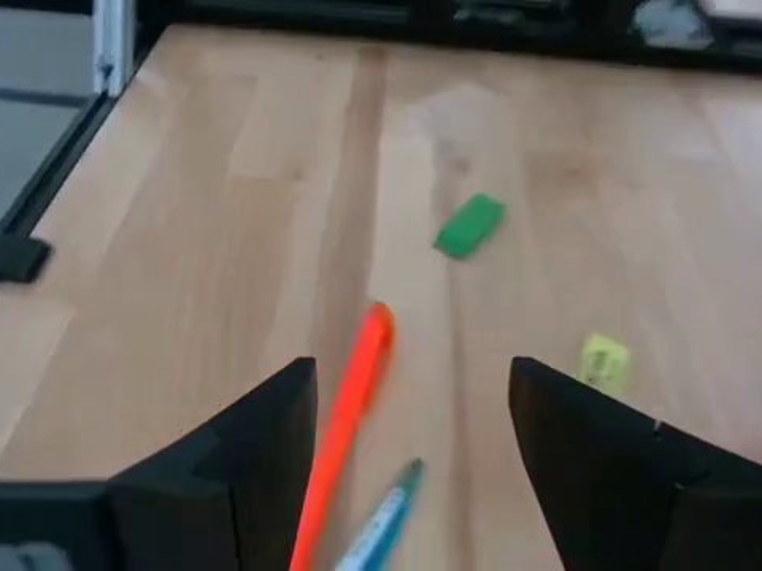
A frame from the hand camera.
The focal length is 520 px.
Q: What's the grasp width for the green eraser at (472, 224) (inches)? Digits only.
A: 0.9
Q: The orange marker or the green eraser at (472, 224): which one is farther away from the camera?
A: green eraser
